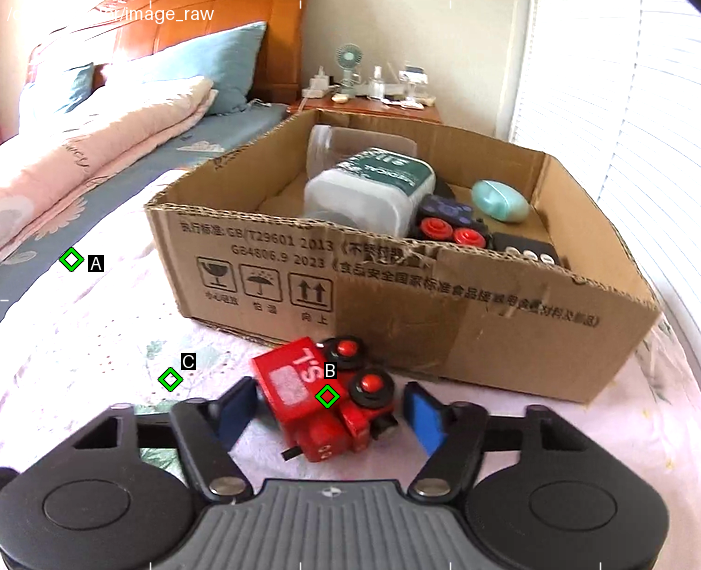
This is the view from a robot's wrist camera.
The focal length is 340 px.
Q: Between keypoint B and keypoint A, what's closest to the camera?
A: Of the two, keypoint B and keypoint A, the one nearest the camera is keypoint B.
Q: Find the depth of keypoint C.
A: Along the camera's viewing axis, keypoint C is 6 in out.
